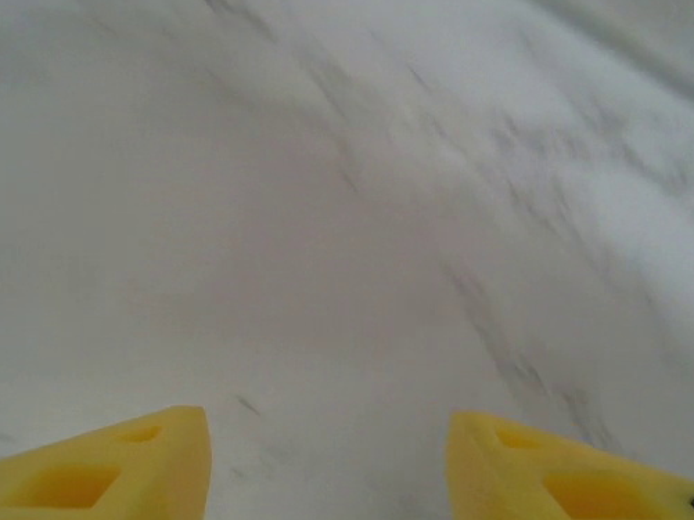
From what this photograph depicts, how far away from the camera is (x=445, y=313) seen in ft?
0.543

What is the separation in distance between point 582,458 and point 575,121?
16.5 centimetres

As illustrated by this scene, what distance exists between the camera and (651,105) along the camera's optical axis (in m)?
0.231

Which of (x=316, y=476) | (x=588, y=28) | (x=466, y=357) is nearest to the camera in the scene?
(x=316, y=476)

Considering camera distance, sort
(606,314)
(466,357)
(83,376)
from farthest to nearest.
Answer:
(606,314) → (466,357) → (83,376)

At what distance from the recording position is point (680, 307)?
21.8 cm

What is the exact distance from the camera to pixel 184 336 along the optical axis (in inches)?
5.10

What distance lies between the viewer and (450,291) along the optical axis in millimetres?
168

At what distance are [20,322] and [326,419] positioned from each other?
3.03 inches

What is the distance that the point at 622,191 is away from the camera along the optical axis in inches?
8.38

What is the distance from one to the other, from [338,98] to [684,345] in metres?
0.166

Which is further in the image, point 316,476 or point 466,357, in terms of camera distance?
point 466,357

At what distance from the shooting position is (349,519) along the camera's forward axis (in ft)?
0.463

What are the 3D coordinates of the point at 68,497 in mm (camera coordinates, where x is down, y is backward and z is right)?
(32, -71, -38)

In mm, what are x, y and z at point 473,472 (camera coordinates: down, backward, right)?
(32, -80, 19)

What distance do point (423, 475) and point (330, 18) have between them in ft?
0.450

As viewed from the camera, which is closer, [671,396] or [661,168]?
[671,396]

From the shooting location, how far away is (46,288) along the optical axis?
0.386 feet

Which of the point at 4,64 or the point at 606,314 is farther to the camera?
the point at 606,314

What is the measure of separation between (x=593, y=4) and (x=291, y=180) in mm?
164

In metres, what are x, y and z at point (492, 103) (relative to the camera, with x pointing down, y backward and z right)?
(-0.054, -0.189, 0.050)

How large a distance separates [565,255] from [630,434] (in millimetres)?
68

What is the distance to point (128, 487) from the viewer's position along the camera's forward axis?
6.4 centimetres
